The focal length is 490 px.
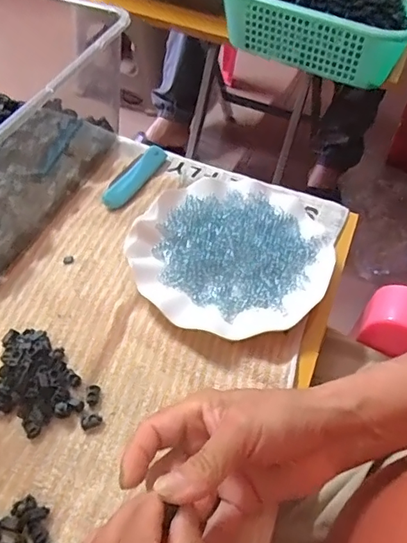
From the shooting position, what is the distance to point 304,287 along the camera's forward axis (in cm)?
44.0

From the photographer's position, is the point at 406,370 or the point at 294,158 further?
the point at 294,158

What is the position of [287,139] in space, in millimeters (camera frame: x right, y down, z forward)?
(220, -341, 1246)

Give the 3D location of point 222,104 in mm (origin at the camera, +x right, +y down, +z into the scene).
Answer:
(56, -468, 1363)

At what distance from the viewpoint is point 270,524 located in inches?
12.76

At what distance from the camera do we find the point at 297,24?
630 millimetres

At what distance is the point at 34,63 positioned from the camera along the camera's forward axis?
1620 millimetres

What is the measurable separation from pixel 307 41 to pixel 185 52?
0.55 metres

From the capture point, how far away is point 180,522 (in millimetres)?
282

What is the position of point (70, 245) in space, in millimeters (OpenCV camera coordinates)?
(-126, -26, 484)

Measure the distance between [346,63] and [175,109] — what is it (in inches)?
26.25

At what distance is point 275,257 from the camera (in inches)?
18.09

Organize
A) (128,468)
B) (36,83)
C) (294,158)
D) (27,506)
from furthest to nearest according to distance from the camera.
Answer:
(36,83) > (294,158) > (27,506) > (128,468)

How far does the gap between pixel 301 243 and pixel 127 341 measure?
18.5cm

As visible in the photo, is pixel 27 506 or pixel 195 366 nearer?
pixel 27 506

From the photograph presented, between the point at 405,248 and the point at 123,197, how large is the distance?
84.4cm

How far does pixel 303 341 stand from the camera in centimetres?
42.3

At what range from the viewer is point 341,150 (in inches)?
48.06

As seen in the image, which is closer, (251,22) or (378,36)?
(378,36)

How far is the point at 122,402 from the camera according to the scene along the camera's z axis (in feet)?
1.29

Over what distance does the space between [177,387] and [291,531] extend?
15.0 cm

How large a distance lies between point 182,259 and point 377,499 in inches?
9.75

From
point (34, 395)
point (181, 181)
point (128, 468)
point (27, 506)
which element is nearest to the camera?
point (128, 468)
